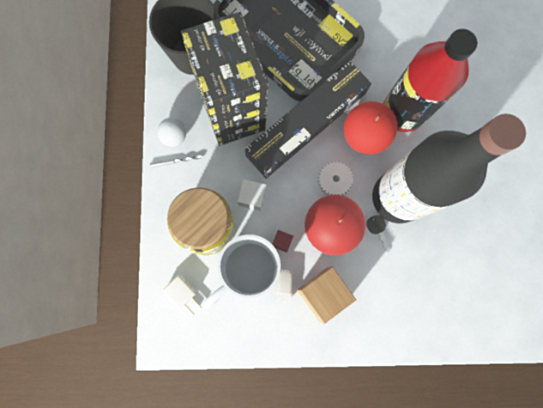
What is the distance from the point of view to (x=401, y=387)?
153.4cm

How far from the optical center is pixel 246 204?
64.4 cm

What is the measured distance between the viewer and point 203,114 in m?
0.695

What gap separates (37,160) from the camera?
1.130m

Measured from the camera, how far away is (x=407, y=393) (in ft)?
5.025

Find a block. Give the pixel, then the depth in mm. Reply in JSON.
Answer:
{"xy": [282, 240], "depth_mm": 646}

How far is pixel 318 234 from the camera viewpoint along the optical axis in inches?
23.95

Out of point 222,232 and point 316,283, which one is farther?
point 316,283

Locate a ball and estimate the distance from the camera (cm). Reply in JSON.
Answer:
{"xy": [171, 131], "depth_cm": 64.9}

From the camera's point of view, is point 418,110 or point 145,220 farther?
point 145,220

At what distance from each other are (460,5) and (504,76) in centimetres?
12.7

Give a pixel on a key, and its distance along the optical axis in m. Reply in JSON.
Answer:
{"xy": [378, 229], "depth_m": 0.672}

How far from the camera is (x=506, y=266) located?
67.3 centimetres

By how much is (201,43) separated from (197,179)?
20.6 centimetres

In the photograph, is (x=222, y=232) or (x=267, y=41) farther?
(x=267, y=41)

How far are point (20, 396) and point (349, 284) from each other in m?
1.307

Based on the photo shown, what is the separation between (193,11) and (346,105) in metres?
0.244

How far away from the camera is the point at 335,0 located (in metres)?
0.729

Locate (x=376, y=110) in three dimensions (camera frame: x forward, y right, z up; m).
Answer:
(0.636, 0.137, 0.123)

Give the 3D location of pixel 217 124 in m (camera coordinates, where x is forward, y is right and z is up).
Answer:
(0.597, -0.067, 0.098)
